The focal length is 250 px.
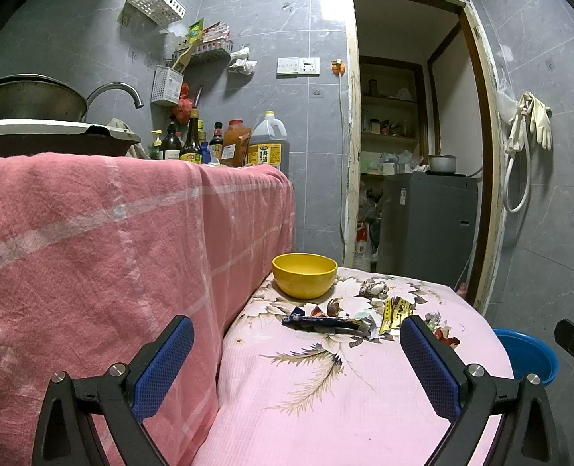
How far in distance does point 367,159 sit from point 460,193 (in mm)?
1075

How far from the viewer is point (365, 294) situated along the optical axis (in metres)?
0.477

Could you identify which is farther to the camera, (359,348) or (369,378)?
(359,348)

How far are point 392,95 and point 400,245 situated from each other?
5.022 ft

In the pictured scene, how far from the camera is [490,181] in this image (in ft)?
2.718

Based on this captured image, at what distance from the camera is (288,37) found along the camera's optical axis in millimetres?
807

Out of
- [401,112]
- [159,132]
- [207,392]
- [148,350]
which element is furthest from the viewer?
[401,112]

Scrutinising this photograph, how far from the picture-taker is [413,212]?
1191 millimetres

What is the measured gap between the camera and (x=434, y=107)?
1673 millimetres

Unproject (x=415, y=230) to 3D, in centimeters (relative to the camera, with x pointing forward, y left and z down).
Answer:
(120.6, -70.0, -2.1)

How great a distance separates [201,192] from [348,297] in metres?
0.365

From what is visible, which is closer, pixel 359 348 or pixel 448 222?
pixel 359 348

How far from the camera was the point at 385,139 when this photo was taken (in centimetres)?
200.5

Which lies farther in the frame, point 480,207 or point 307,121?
point 480,207

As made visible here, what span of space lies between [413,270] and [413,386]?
1.170m

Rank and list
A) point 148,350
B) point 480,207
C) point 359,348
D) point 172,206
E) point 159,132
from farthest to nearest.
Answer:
point 480,207 > point 159,132 > point 359,348 > point 172,206 > point 148,350

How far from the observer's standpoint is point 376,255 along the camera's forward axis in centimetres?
180.7

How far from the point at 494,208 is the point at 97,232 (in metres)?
1.260

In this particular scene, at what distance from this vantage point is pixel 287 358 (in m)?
0.285

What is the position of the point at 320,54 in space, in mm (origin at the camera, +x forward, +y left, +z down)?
(806, -131, -741)

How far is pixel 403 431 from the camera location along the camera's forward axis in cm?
16.2

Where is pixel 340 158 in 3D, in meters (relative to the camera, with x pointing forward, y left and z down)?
(0.880, -0.200, -0.283)

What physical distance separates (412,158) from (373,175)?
0.474 metres
